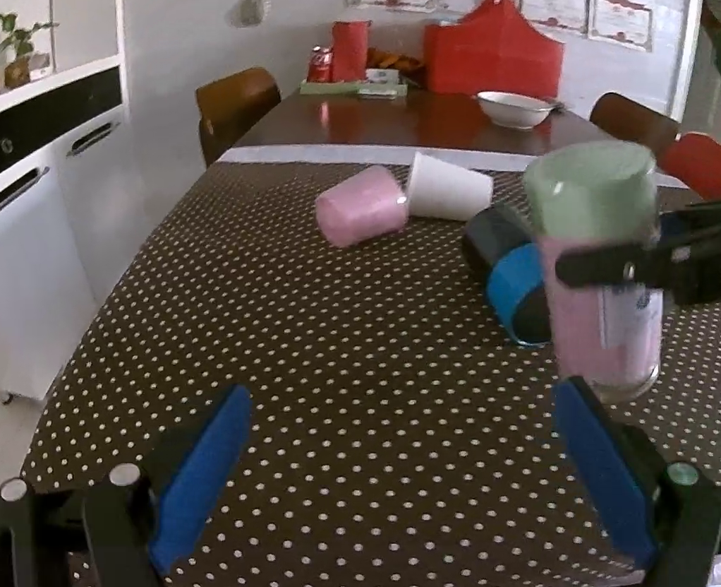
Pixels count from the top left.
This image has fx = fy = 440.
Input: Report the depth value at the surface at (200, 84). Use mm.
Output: 1342mm
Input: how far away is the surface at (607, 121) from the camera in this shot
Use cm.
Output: 110.8cm
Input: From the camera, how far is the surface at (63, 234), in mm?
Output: 1109mm
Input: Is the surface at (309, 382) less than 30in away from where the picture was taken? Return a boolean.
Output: true
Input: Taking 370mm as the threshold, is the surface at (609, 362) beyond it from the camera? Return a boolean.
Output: false
